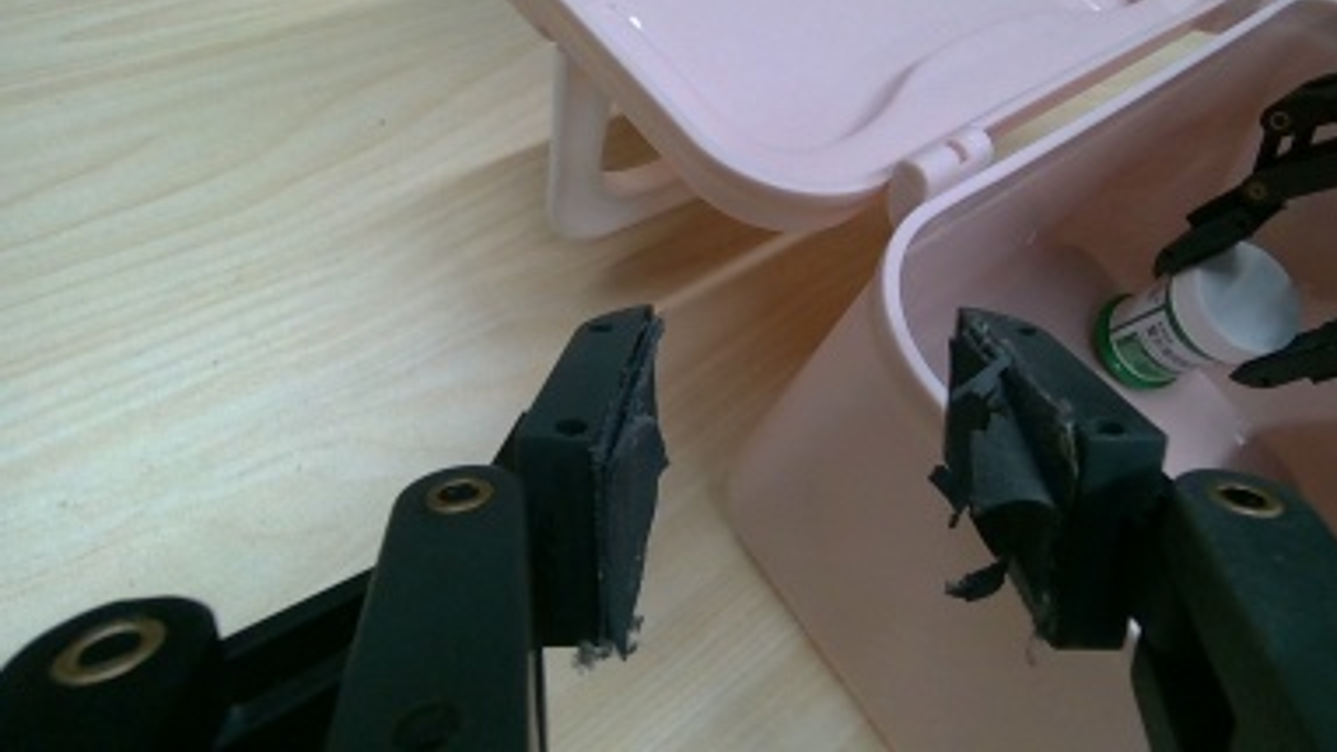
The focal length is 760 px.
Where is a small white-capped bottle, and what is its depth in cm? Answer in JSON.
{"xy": [1212, 316], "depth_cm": 25.0}
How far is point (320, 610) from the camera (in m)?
0.066
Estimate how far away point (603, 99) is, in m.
0.191
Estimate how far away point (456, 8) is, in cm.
29.5
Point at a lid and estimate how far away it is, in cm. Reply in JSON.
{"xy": [799, 43], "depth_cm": 19.9}
